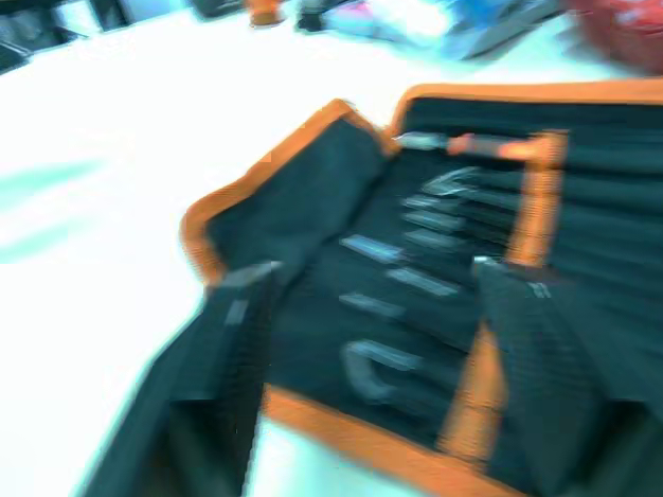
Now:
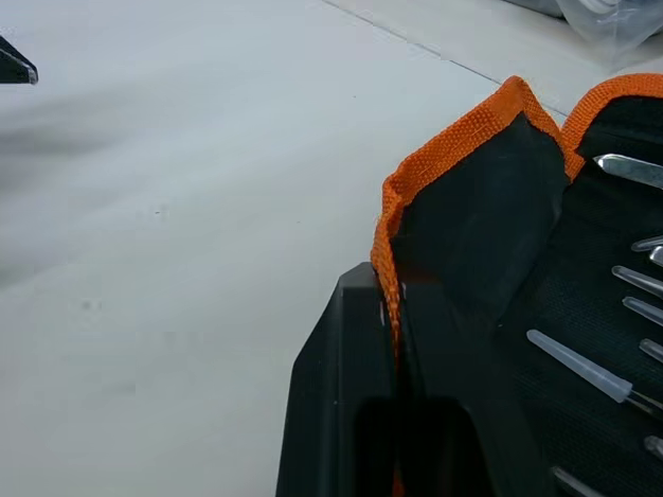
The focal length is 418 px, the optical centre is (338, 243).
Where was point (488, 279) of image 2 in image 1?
[319, 216]
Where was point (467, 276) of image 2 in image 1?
[302, 215]
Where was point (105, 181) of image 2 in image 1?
[90, 207]
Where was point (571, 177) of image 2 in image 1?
[386, 154]
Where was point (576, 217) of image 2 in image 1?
[387, 177]
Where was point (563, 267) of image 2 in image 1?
[374, 206]
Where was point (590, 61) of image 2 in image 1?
[432, 78]
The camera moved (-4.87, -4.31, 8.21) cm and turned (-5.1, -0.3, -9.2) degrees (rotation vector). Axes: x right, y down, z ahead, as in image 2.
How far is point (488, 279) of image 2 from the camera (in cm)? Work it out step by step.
In image 1: (319, 216)
Lens distortion: small
Without the rotation = (319, 216) rotated by (5.1, 0.3, 9.2) degrees = (329, 176)
Disparity in x = 329 − 488 = -159 px
Pixels from centre = 329 − 338 = -9 px
Depth = (focal length × move right − pixels from centre × move ahead) / disparity = (418 × (-4.87) − (-9) × 8.21) / (-159) = (-2035.66 − (-73.89)) / (-159) = -1961.77 / (-159) = 12.3 cm
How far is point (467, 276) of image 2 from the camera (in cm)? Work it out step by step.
In image 1: (302, 215)
Lens distortion: small
Without the rotation = (302, 215) rotated by (5.1, 0.3, 9.2) degrees = (312, 172)
Disparity in x = 312 − 467 = -155 px
Pixels from centre = 312 − 338 = -26 px
Depth = (focal length × move right − pixels from centre × move ahead) / disparity = (418 × (-4.87) − (-26) × 8.21) / (-155) = (-2035.66 − (-213.46)) / (-155) = -1822.2 / (-155) = 11.8 cm
